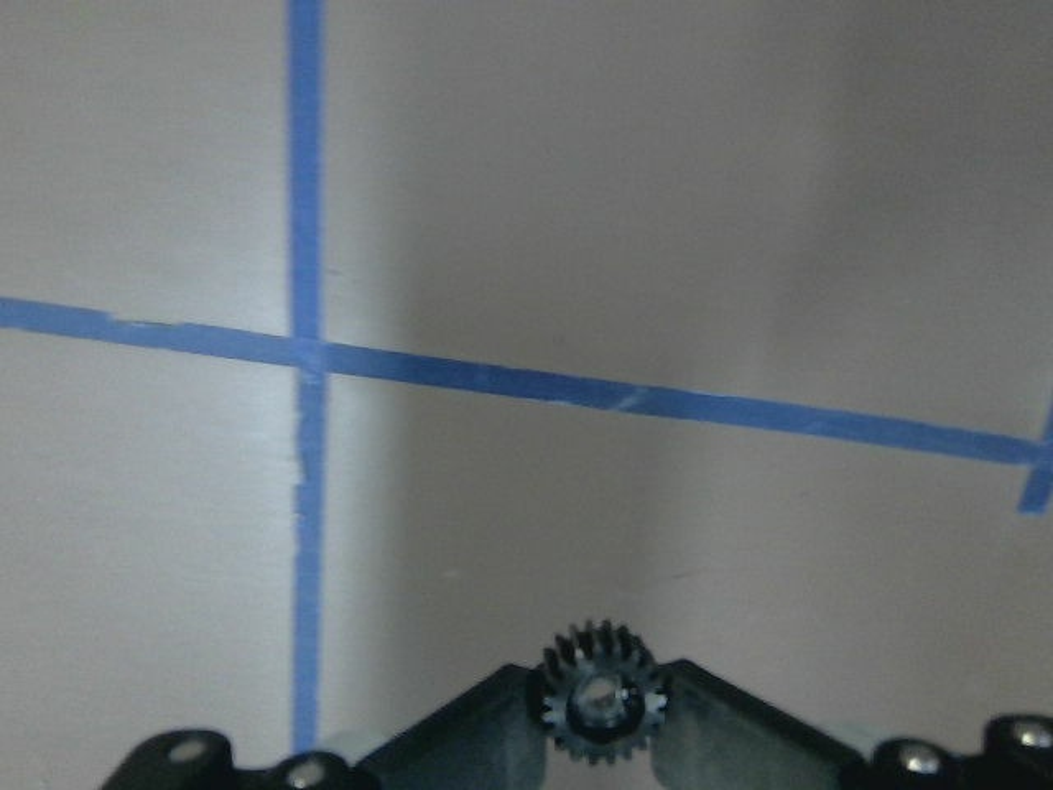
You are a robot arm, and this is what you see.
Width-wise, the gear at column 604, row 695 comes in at 0.8 inches.
